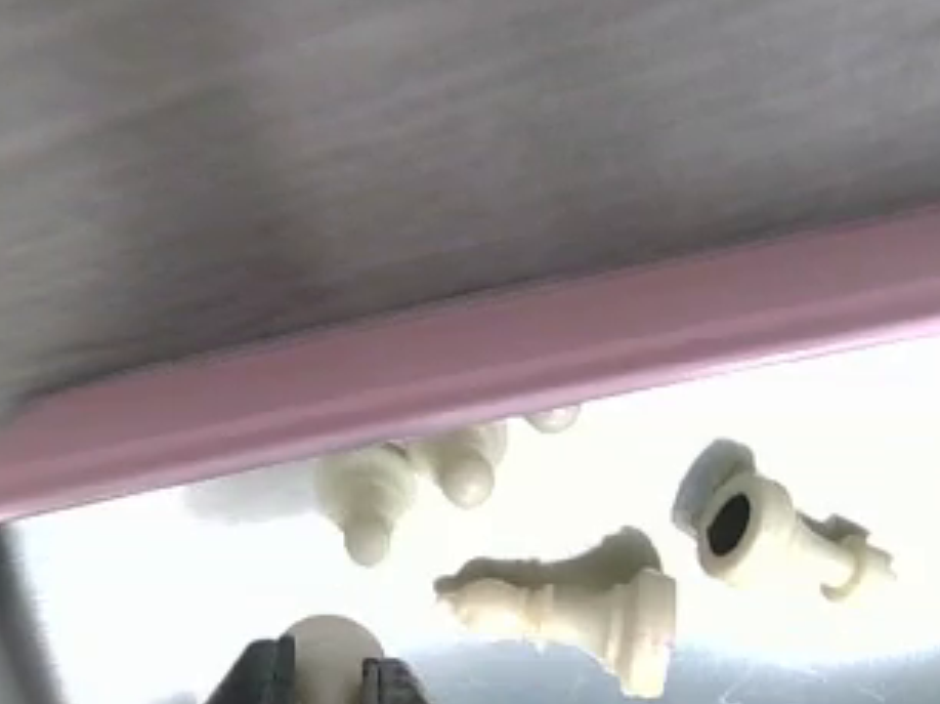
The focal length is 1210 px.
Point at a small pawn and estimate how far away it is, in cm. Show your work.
Location: (367, 487)
Edge pixels: (333, 521), (415, 472)
Apparent span = √((415 - 333)² + (521 - 472)²) = 96 px
Physical span ≈ 1.5 cm
Distance from the camera = focal length × physical span / apparent span = 1210 × 1.5 / 96 = 18.9 cm
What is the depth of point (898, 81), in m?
0.17
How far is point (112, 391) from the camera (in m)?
0.18
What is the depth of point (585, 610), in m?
0.19
